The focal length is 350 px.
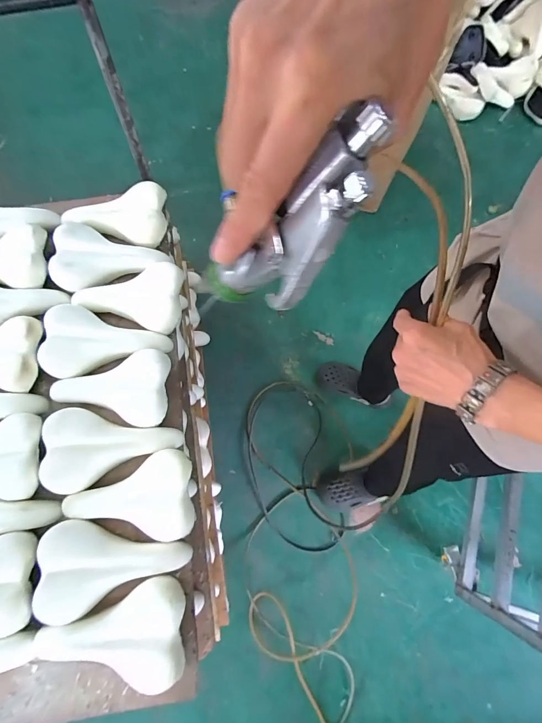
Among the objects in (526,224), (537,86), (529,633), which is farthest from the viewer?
(537,86)

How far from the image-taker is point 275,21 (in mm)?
137

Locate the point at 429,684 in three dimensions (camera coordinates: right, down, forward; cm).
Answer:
(48.2, 98.5, 106.8)

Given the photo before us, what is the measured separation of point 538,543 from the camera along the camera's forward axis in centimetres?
116.3

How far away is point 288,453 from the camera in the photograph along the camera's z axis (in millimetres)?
1313

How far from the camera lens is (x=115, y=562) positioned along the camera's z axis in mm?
641

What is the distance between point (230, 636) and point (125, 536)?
2.535ft

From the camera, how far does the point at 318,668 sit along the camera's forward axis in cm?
117.4

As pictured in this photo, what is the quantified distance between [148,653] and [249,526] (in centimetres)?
65.7

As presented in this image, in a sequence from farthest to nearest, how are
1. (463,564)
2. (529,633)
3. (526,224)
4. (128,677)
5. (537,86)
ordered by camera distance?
(537,86)
(463,564)
(529,633)
(128,677)
(526,224)

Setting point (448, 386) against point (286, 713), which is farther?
point (286, 713)

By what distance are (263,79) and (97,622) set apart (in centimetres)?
80.2

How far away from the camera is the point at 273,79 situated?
140 mm

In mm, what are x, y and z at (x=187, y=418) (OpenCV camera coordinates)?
(-196, 133, 824)

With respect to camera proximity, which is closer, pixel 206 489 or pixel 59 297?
pixel 59 297

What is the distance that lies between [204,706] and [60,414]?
1.06 metres

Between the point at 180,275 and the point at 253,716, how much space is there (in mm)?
1342

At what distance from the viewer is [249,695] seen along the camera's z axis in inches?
43.72

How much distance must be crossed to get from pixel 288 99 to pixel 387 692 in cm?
152.8

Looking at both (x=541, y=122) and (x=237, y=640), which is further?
(x=541, y=122)

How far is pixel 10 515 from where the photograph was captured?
67.3cm

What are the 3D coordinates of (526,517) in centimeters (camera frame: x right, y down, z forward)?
(87.2, 53.1, 119.4)

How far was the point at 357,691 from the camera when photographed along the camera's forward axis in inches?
42.73
